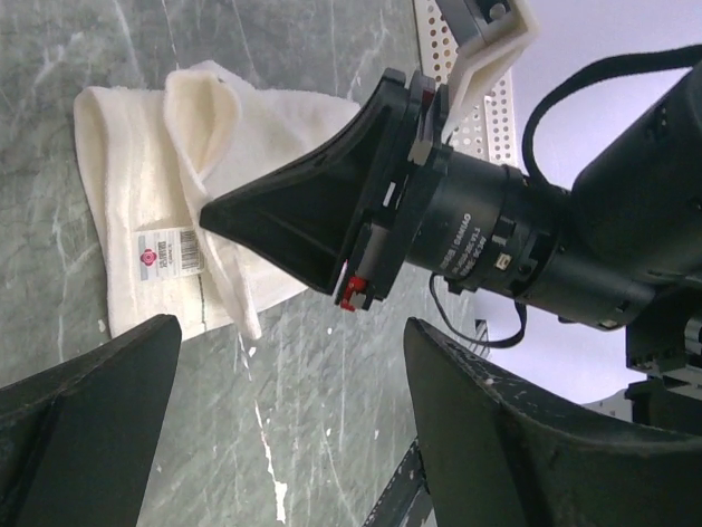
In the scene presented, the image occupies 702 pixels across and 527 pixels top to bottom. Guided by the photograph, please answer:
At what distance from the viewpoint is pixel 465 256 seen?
8.49 inches

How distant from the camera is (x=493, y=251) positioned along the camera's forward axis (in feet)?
0.699

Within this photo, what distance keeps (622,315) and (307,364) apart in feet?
0.875

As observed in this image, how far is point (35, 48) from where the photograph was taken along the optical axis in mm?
220

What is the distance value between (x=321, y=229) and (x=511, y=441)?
0.171 m

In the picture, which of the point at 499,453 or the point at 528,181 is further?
the point at 528,181

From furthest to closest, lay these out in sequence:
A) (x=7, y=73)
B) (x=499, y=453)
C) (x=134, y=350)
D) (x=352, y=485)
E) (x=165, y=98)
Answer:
(x=352, y=485) > (x=165, y=98) > (x=7, y=73) > (x=134, y=350) > (x=499, y=453)

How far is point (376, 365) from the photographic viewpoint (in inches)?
21.53

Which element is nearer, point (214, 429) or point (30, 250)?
point (30, 250)

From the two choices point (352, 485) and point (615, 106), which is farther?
point (615, 106)

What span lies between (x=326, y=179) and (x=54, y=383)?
153mm

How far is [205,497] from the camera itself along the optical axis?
315 mm

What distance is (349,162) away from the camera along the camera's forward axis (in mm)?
211

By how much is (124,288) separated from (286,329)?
16.5 centimetres

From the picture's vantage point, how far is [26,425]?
66mm

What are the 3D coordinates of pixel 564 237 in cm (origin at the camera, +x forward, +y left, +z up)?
(21.1, -8.9, 1.1)

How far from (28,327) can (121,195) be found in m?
0.081

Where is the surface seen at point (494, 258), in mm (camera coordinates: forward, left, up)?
(215, -62, 2)

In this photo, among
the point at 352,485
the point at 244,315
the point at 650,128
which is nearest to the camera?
the point at 650,128

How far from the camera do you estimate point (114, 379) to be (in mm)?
96

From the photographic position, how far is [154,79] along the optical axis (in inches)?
11.14

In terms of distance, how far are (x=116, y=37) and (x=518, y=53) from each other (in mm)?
214

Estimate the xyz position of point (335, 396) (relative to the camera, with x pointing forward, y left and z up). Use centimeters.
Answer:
(46.7, 1.6, -12.9)
